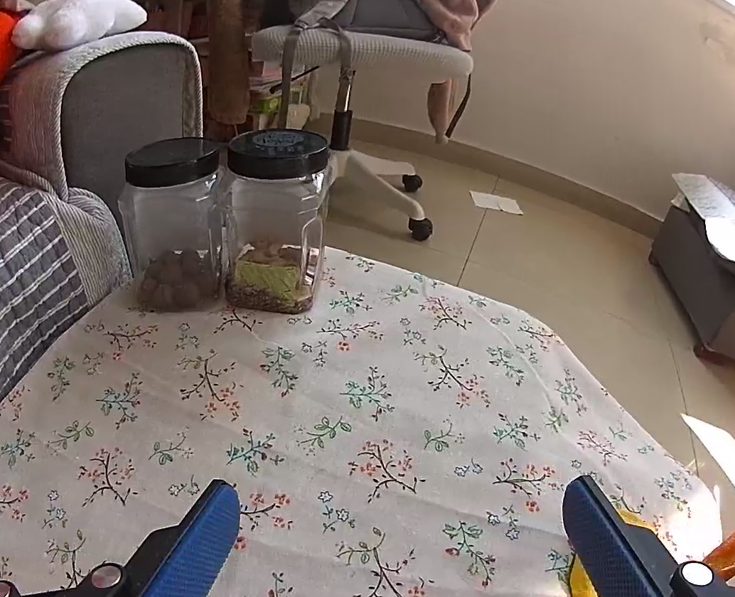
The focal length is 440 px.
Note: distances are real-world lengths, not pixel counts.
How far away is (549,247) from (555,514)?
1.08m

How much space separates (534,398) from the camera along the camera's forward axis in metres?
0.38

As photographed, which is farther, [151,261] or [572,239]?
[572,239]

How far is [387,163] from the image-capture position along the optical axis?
4.279 feet

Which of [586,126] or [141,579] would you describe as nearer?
[141,579]

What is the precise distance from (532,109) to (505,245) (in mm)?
709

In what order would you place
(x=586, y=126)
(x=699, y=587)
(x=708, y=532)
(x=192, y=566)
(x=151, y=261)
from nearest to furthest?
(x=699, y=587)
(x=192, y=566)
(x=708, y=532)
(x=151, y=261)
(x=586, y=126)

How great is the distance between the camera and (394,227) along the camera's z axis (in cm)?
117.2

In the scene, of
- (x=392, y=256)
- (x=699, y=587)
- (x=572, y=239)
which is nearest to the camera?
(x=699, y=587)

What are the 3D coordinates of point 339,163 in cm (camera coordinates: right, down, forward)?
(-7.8, -36.3, 113.5)

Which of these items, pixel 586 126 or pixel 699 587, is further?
pixel 586 126

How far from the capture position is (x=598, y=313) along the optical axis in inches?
39.11

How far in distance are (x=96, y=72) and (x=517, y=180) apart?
157.6cm

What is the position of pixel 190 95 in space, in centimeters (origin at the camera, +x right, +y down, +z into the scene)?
(-22.5, -26.4, 48.5)

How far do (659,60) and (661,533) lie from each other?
1.64 metres

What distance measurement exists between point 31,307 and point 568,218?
1.55 m

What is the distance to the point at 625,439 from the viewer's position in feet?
1.23

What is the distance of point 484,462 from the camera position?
1.043 ft

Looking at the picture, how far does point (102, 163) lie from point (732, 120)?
188.9 cm

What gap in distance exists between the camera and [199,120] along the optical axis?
1.690 ft

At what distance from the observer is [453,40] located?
0.85 m

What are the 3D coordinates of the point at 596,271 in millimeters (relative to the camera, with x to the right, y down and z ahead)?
(666, -100, 1170)

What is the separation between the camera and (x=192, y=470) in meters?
0.28
